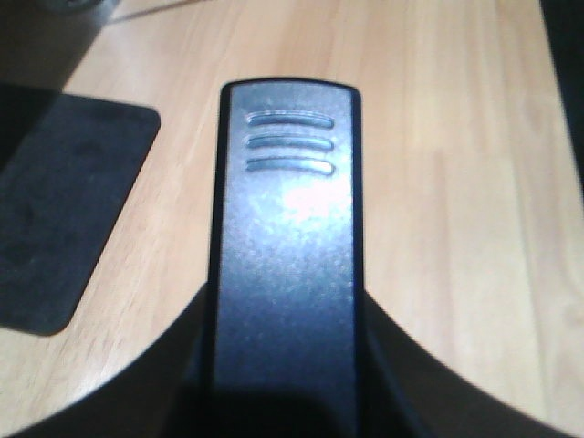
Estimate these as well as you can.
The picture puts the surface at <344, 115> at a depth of 0.097 metres.
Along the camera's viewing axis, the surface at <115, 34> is 0.430 metres out.
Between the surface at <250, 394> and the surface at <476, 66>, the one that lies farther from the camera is the surface at <476, 66>.
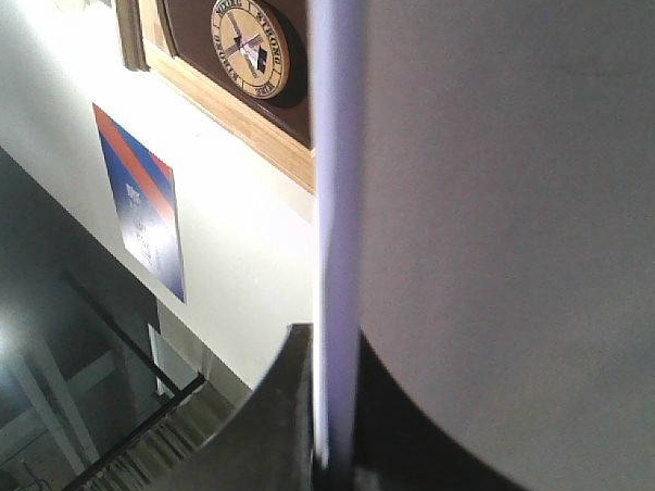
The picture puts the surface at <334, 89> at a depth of 0.067 metres.
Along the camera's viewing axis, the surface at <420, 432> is 0.075 metres out.
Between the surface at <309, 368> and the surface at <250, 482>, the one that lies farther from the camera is the surface at <309, 368>.
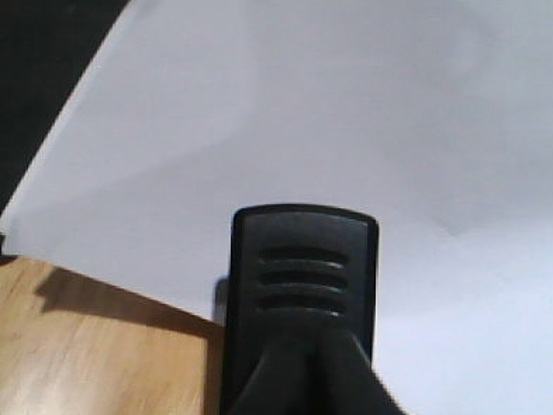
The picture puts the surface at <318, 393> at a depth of 0.105 metres.
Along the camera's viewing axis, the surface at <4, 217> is 0.245 metres out.
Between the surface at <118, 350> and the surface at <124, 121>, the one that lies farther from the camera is the surface at <124, 121>.
